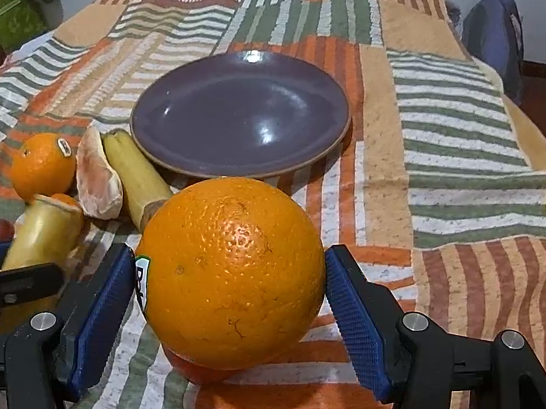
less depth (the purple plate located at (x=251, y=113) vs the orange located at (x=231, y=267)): orange
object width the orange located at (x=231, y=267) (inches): 2
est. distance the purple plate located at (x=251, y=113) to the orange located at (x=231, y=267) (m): 0.24
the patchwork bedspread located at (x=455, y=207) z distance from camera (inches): 8
